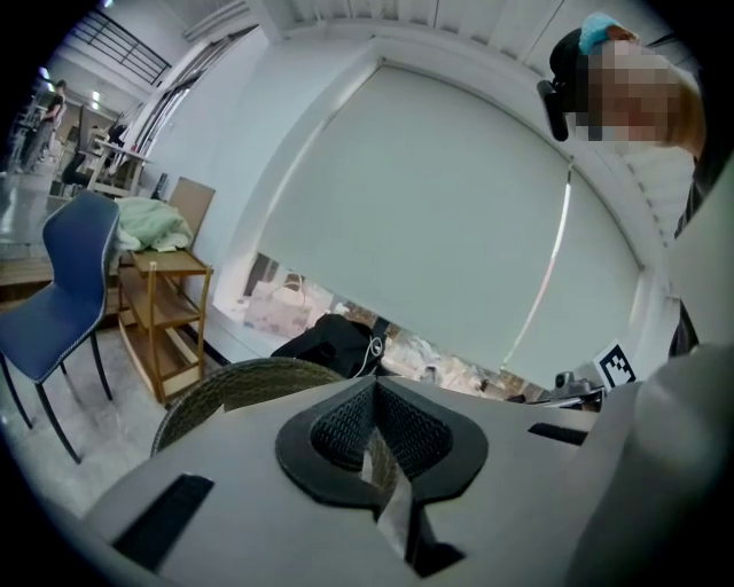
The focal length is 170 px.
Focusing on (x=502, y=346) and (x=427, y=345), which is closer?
(x=502, y=346)

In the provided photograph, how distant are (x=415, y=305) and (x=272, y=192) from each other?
1.059 metres

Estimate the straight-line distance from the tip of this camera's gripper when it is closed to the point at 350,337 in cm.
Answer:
57.9

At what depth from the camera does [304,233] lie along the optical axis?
937 millimetres

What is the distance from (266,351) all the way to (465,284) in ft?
3.669

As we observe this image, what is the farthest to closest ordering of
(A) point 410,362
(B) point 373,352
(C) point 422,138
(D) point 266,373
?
(A) point 410,362 > (C) point 422,138 > (B) point 373,352 > (D) point 266,373

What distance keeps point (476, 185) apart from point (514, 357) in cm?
109.1

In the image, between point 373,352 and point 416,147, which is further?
point 416,147

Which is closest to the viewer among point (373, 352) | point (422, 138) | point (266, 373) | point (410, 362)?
point (266, 373)

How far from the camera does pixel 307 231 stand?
3.063ft

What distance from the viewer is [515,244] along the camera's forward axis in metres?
0.830

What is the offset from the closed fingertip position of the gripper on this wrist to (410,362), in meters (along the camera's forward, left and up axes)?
(1.146, -0.295, -0.497)

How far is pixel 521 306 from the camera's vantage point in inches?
33.68

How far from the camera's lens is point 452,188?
839 millimetres

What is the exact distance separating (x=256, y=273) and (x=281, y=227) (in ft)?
1.239

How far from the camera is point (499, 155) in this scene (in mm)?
784

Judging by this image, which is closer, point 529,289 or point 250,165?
point 250,165

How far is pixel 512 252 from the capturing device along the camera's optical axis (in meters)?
0.836

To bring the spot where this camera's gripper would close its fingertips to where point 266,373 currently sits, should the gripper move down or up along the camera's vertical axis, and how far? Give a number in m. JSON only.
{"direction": "down", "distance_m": 0.138}

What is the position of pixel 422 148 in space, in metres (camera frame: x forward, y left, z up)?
(0.833, -0.308, 0.843)

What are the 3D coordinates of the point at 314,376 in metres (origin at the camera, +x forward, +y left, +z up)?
(0.417, 0.146, -0.225)

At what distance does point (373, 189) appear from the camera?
2.891 ft

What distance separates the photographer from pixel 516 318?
86.3 centimetres

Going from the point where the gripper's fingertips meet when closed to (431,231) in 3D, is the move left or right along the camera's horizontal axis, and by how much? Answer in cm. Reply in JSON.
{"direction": "right", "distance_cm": 31.9}

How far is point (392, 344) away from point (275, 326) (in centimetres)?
85.6

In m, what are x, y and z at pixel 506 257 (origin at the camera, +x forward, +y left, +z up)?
(0.842, -0.781, 0.194)

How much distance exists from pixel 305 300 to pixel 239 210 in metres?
0.625
